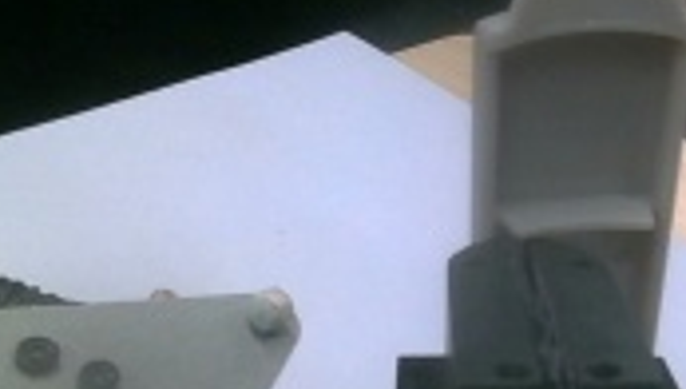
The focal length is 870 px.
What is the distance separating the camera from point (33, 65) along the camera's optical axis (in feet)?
2.33

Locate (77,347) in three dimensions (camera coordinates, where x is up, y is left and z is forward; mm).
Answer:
(-17, 30, 101)

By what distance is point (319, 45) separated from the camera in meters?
0.52

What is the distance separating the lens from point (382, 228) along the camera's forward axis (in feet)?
1.21

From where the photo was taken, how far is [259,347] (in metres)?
0.11

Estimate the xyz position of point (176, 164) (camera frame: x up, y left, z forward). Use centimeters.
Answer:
(1.3, 7.7, 41.9)

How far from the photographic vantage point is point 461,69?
0.54 meters

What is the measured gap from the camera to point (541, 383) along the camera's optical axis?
0.08 meters

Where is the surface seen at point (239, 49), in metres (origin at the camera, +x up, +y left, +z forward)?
(0.135, 0.093, 0.839)

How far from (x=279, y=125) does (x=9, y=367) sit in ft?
1.16

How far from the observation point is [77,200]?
398 mm

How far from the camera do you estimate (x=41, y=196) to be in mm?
403

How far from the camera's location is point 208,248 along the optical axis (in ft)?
1.19
